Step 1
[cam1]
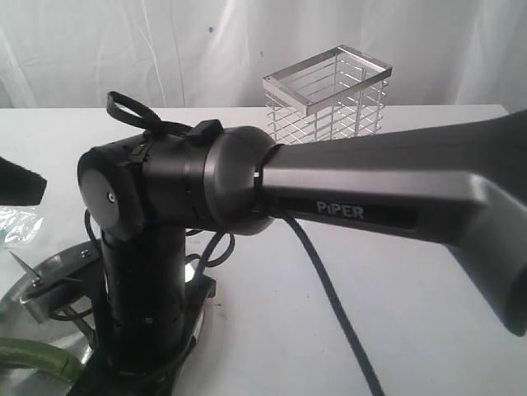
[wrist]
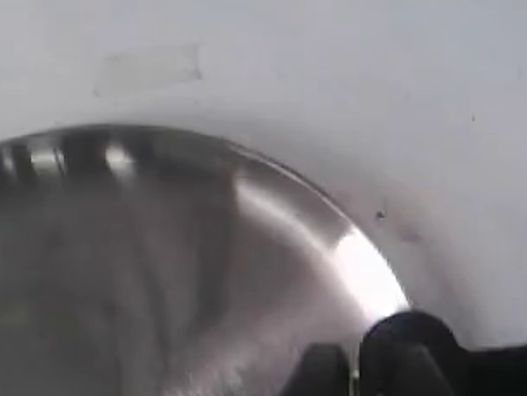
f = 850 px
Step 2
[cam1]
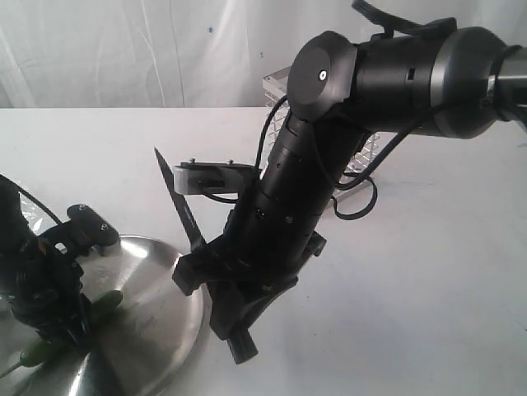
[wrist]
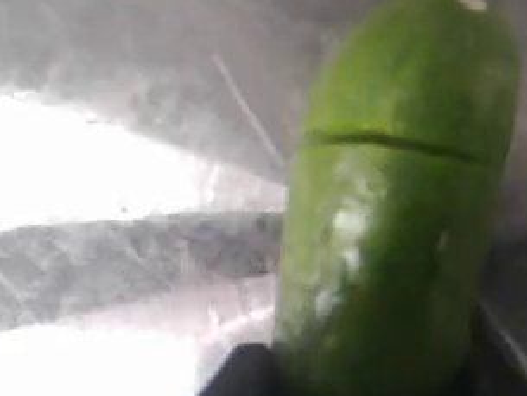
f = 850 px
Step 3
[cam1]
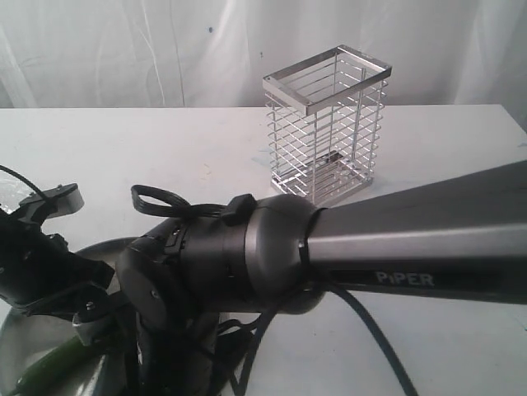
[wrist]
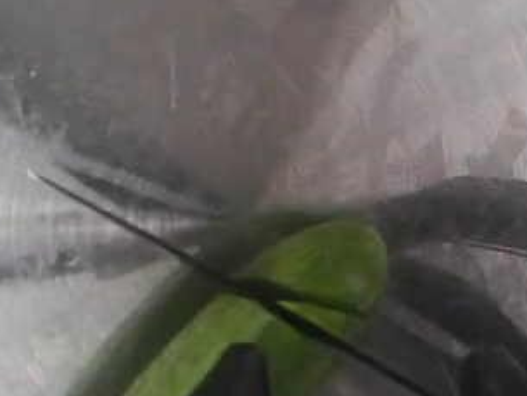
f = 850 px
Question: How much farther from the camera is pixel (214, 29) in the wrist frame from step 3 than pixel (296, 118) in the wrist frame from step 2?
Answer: 37mm

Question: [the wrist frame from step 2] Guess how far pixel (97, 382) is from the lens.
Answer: 127mm

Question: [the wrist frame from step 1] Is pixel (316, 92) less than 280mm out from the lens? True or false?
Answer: false

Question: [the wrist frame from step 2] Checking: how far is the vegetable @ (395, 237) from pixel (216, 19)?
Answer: 39mm

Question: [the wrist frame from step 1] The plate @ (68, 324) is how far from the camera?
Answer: 359mm

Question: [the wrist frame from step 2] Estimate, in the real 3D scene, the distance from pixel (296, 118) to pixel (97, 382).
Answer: 48mm

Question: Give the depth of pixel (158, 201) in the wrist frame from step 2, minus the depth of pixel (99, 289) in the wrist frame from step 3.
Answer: -33mm

